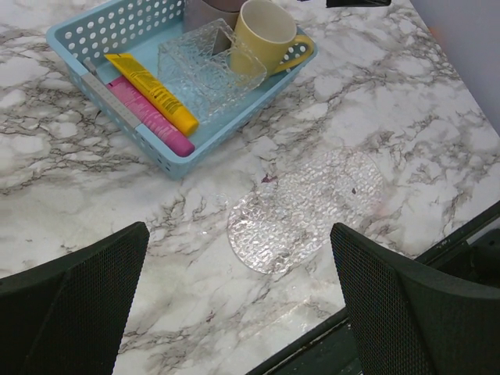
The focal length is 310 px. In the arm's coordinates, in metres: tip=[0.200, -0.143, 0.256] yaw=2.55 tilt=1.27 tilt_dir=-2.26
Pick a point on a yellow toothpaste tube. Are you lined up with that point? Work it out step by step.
Yellow toothpaste tube: pixel (167, 105)
Where the gripper would land if it went straight down: (181, 279)
Error right in the picture ≈ -0.041 m
Error up in the picture ≈ 0.217 m
Picture right, in the arm's axes = (cos(yaw), sin(yaw)) = (cos(2.55), sin(2.55)) = (-0.830, 0.558)
Picture up, in the arm's axes = (-sin(yaw), cos(yaw)) = (-0.558, -0.830)
Move = error right × picture right + error up × picture up = -0.041 × (-0.830, 0.558) + 0.217 × (-0.558, -0.830) = (-0.087, -0.203) m
Target = tip + move = (0.200, -0.143) + (-0.087, -0.203) = (0.113, -0.346) m
Distance to move = √((-0.087)² + (-0.203)²) = 0.221 m
Lined up (within 0.02 m)? 0.221 ≥ 0.02, so no
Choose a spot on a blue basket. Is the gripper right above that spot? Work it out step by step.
Blue basket: pixel (134, 26)
Where the gripper would land if it went straight down: (181, 279)
Error right in the picture ≈ -0.098 m
Error up in the picture ≈ 0.327 m
Picture right, in the arm's axes = (cos(yaw), sin(yaw)) = (cos(2.55), sin(2.55)) = (-0.830, 0.558)
Picture up, in the arm's axes = (-sin(yaw), cos(yaw)) = (-0.558, -0.830)
Move = error right × picture right + error up × picture up = -0.098 × (-0.830, 0.558) + 0.327 × (-0.558, -0.830) = (-0.101, -0.326) m
Target = tip + move = (0.200, -0.143) + (-0.101, -0.326) = (0.099, -0.469) m
Distance to move = √((-0.101)² + (-0.326)²) = 0.341 m
Lined up (within 0.02 m)? 0.341 ≥ 0.02, so no
